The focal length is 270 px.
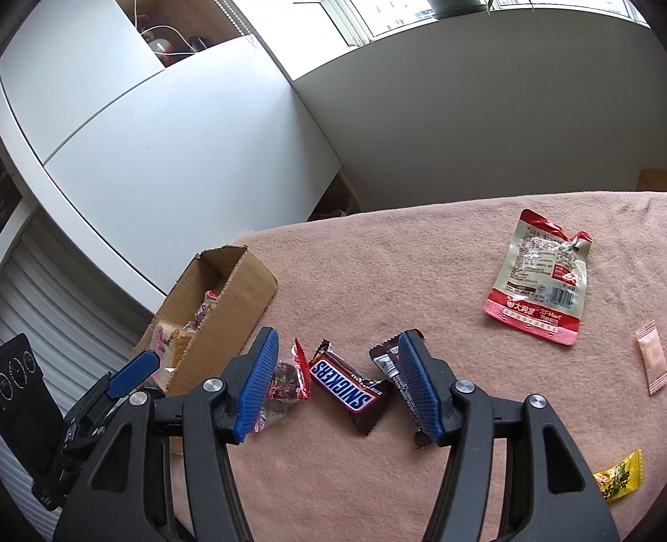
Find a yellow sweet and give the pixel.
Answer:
[618, 476]

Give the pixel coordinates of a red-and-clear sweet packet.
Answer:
(292,380)

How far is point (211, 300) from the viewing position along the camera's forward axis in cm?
31.8

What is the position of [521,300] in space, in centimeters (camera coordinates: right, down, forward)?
(13.8, 2.3, 15.8)

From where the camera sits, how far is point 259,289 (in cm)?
29.8

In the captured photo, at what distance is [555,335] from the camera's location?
12.8 cm

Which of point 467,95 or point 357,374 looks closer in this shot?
point 357,374

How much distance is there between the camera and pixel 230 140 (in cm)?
49.2

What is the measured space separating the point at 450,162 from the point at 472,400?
717mm

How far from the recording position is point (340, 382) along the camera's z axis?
17.8 centimetres

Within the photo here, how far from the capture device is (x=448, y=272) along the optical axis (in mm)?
212

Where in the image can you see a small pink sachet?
(653, 358)

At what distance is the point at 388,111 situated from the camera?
1.939 feet

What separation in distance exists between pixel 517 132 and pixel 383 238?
0.54 meters

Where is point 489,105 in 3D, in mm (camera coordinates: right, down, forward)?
(372, -393, 456)

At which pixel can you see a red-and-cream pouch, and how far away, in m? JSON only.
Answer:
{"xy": [539, 279], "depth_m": 0.151}

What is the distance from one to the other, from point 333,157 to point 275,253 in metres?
0.52

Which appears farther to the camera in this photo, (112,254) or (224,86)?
(224,86)

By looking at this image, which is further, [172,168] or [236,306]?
[172,168]

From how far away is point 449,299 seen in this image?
0.20 metres

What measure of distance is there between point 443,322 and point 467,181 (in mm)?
628
